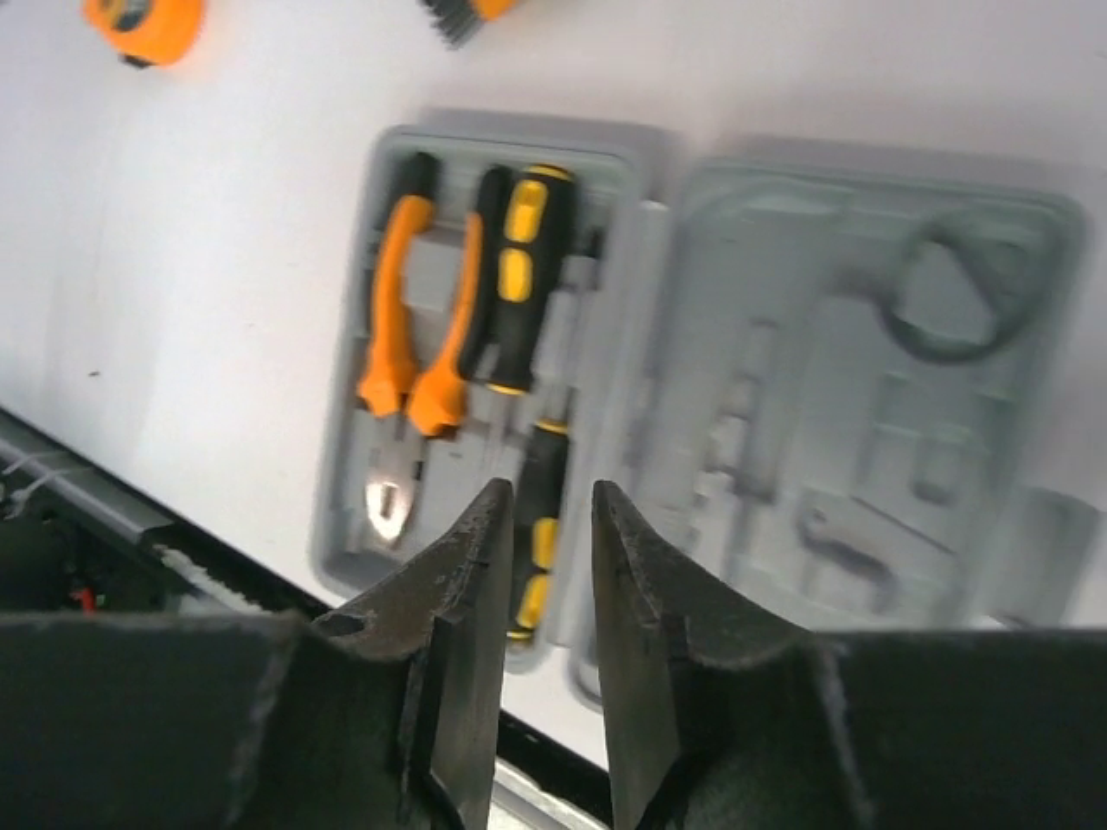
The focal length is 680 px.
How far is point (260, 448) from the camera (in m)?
0.343
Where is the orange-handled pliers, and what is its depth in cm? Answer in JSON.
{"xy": [421, 407], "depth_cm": 27.2}
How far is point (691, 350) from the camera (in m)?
0.242
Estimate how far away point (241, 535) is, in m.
0.352
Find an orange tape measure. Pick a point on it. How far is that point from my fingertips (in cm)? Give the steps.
Where the fingertips would meet: at (550, 491), depth: about 14.9 cm
Orange tape measure: at (151, 33), depth: about 33.2 cm
Forward = object depth - fingertip depth = 33.2 - 14.9 = 18.3 cm
Right of the fingertips: about -20.1 cm
Down from the fingertips: about -20.6 cm
Distance = sqrt(forward^2 + right^2 + down^2) = sqrt(18.3^2 + (-20.1)^2 + (-20.6)^2) = 34.1 cm
